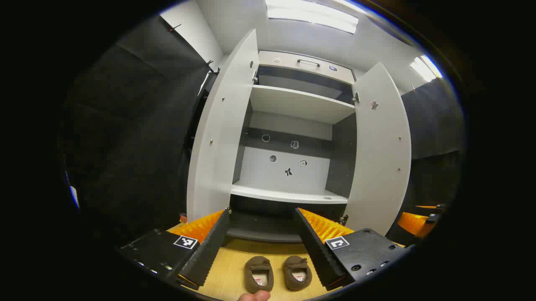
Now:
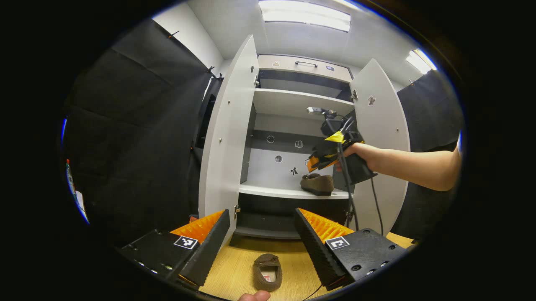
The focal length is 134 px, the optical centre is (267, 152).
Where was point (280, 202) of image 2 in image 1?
[273, 203]
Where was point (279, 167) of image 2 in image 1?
[274, 168]
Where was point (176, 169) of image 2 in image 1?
[169, 165]
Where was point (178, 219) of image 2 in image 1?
[168, 219]
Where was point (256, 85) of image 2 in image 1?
[254, 81]
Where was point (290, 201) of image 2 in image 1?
[283, 204]
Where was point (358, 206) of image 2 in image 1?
[352, 212]
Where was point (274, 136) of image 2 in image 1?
[270, 135]
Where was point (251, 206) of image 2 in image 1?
[242, 208]
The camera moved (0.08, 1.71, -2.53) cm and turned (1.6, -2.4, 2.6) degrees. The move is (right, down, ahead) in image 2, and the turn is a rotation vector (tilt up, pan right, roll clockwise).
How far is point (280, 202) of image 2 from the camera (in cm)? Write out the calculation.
Same point in image 1: (273, 203)
Lens distortion: too large to triangulate
Depth ≈ 67.7 cm
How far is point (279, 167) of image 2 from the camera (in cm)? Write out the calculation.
Same point in image 1: (274, 168)
Lens distortion: small
Corrected for the turn = (274, 168) rotated by (-1.6, 2.4, -2.6) degrees = (280, 171)
Shift in y = 171 - 167 = 4 px, too small to triangulate
Depth ≈ 77.0 cm
